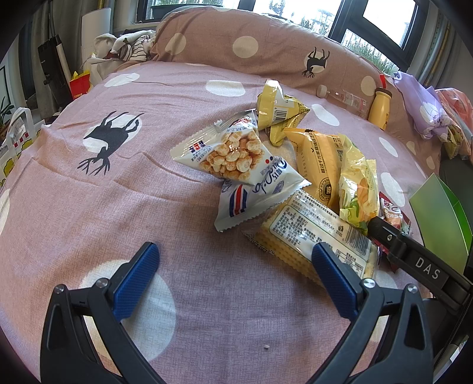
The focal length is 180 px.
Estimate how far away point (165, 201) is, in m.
0.123
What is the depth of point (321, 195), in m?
0.143
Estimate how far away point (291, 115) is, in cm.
18.0
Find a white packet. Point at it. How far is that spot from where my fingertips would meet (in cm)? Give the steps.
Where the fingertips would meet: at (236, 240), depth: about 13.1 cm
White packet: at (242, 201), depth: about 11.3 cm
Forward = object depth - fingertip depth = 11.3 - 13.1 = -1.8 cm
Right of the fingertips: about 0.4 cm
Down from the fingertips: about -2.9 cm
Distance = sqrt(forward^2 + right^2 + down^2) = sqrt((-1.8)^2 + 0.4^2 + (-2.9)^2) = 3.4 cm
